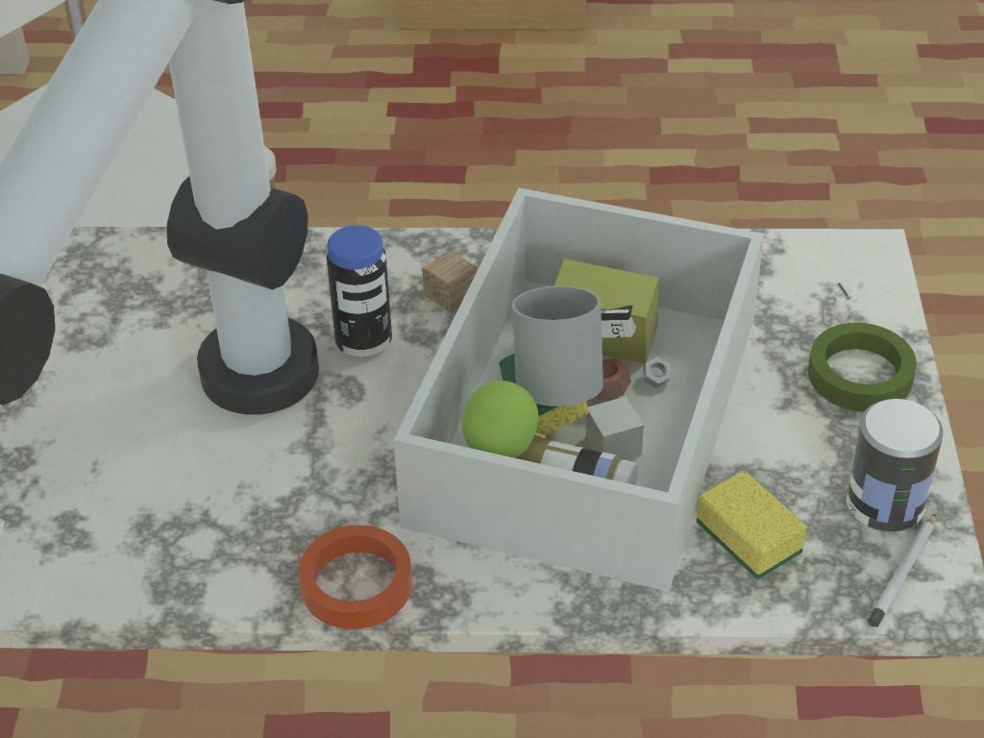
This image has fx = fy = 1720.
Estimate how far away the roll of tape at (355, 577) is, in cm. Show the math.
Real span ≈ 10.2 cm
Edge pixels: (299, 577), (411, 577)
Span in pixels = 411 - 299 = 112 px
Depth = focal length * real span / span in pixels = 1720 * 10.2 / 112 = 156.6 cm
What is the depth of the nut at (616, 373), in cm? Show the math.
Real span ≈ 3.9 cm
Edge pixels: (612, 397), (619, 360)
Span in pixels = sqrt((619 - 612)^2 + (397 - 360)^2) = 38 px
Depth = focal length * real span / span in pixels = 1720 * 3.9 / 38 = 176.5 cm
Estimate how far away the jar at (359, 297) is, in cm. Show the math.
Real span ≈ 14.2 cm
Edge pixels: (353, 225), (364, 357)
Span in pixels = sqrt((364 - 353)^2 + (357 - 225)^2) = 132 px
Depth = focal length * real span / span in pixels = 1720 * 14.2 / 132 = 185.0 cm
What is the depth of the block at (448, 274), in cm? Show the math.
Real span ≈ 5.6 cm
Edge pixels: (432, 301), (459, 257)
Span in pixels = sqrt((459 - 432)^2 + (301 - 257)^2) = 52 px
Depth = focal length * real span / span in pixels = 1720 * 5.6 / 52 = 185.2 cm
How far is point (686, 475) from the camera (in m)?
1.501
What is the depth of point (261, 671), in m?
2.393
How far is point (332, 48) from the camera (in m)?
3.499
